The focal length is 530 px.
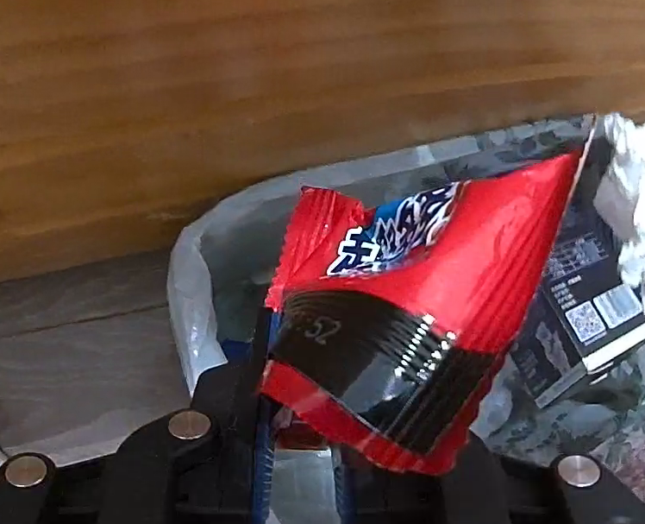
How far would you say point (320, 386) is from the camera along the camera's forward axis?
0.074 m

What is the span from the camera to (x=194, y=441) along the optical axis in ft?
0.269

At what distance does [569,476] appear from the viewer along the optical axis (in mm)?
76

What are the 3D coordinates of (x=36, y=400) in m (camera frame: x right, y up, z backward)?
(-0.217, -0.114, -0.358)

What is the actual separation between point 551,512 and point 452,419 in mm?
27

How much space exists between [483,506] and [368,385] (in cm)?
2.6

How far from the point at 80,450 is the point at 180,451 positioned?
0.342 m

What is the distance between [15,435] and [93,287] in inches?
5.44

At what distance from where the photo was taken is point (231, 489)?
0.254 ft

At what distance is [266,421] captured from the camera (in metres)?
0.089

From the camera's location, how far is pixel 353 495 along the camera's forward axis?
0.258 ft

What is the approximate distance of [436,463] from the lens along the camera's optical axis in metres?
0.070

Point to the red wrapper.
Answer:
[394, 302]

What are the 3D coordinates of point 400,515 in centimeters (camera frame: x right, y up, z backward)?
(1.2, -4.0, -7.6)

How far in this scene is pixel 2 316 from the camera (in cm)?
37.4
